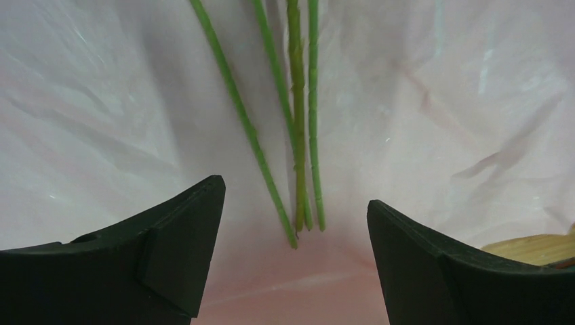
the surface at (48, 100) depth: 146 mm.
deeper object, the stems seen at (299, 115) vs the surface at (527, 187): The surface at (527, 187).
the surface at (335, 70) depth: 169 mm.
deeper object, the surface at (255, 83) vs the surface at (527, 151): The surface at (527, 151).
